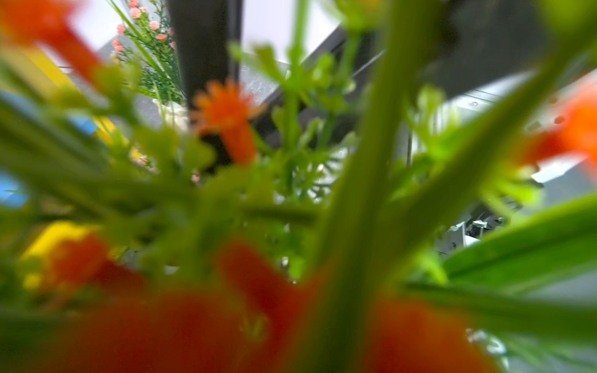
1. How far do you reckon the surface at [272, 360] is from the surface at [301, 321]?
0.4 inches.
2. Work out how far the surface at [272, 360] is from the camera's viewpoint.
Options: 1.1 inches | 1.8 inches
1.8 inches
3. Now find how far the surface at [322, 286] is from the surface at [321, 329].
0.3 inches.
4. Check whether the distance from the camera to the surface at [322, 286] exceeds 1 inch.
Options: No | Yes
Yes
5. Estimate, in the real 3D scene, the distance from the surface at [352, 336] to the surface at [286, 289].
0.7 inches.
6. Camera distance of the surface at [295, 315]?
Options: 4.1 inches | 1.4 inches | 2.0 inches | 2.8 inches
2.0 inches
